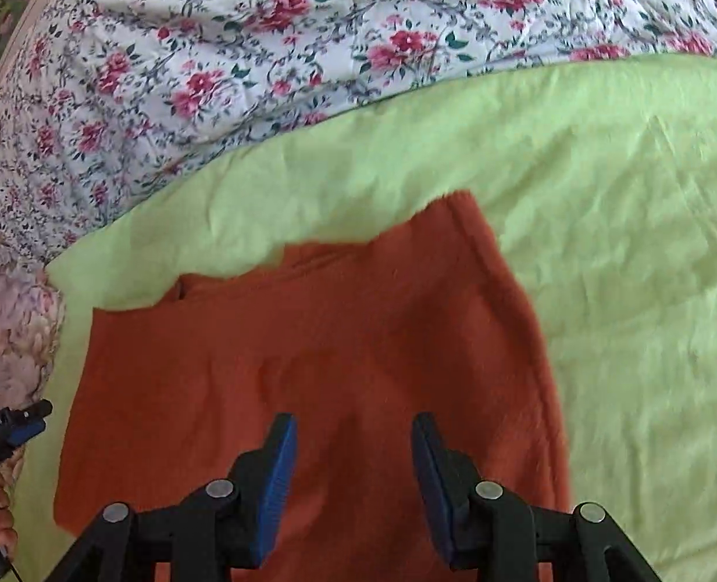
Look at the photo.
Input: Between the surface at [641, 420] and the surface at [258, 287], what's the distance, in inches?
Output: ~10.6 in
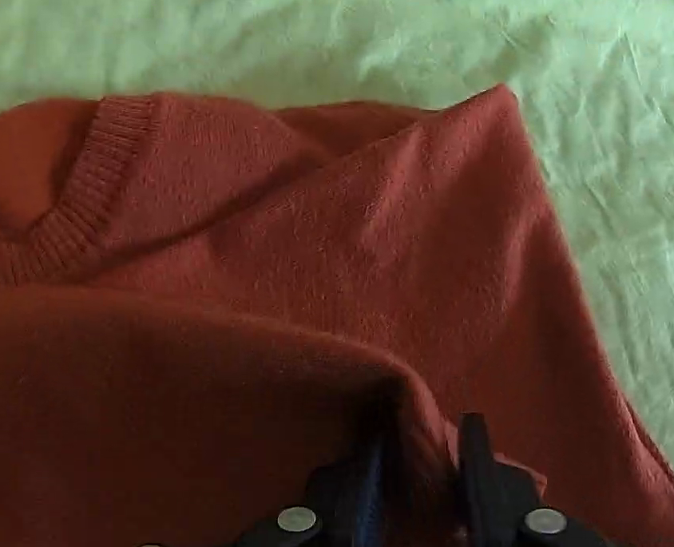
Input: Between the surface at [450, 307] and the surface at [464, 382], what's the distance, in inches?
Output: ~1.1 in
